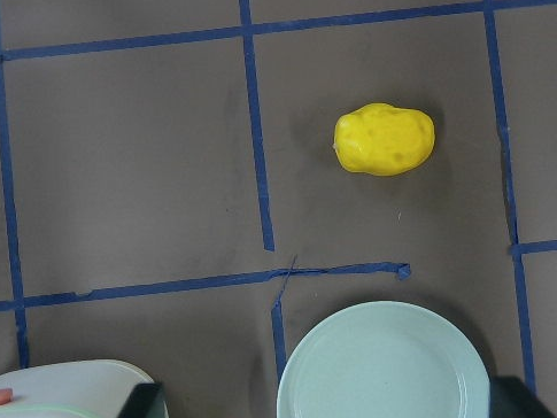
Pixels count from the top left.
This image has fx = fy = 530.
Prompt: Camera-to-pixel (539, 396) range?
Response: 51.5 cm.

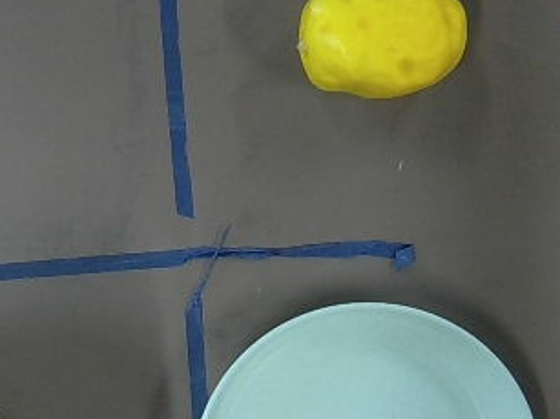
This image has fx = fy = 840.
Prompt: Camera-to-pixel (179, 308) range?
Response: 49.8 cm.

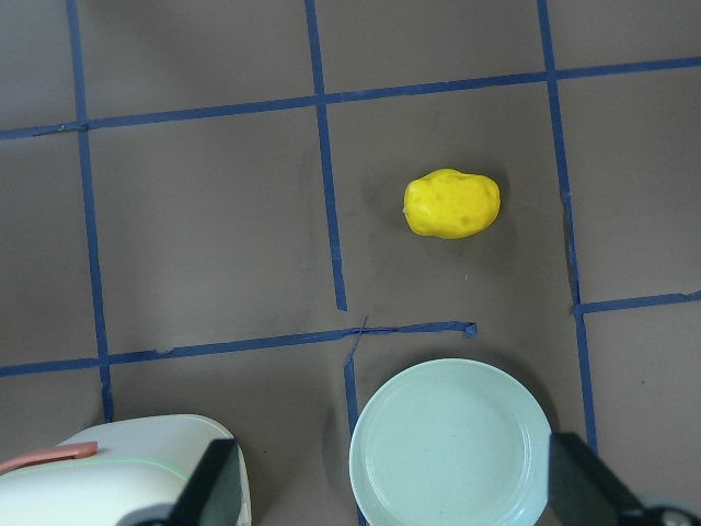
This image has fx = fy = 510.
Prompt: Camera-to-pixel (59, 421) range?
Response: 51.0 cm.

